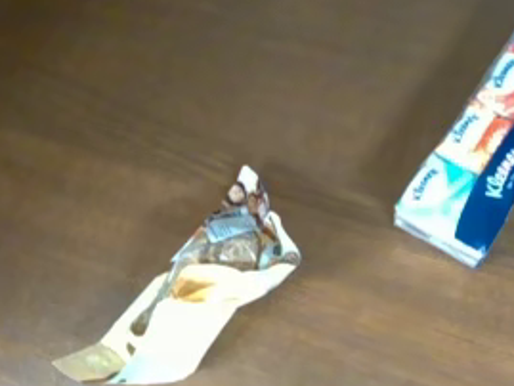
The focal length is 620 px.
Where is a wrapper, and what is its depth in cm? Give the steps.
Position in the image: (239, 257)
Endpoints: (108, 383), (274, 212)
Size in pixels = √((274 - 108)² + (383 - 212)²) = 238 px
True size ≈ 17.1 cm
Distance from the camera = focal length × true size / size in pixels = 620 × 17.1 / 238 = 44.5 cm
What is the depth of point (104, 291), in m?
0.528
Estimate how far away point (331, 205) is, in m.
0.526
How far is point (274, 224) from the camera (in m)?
0.457
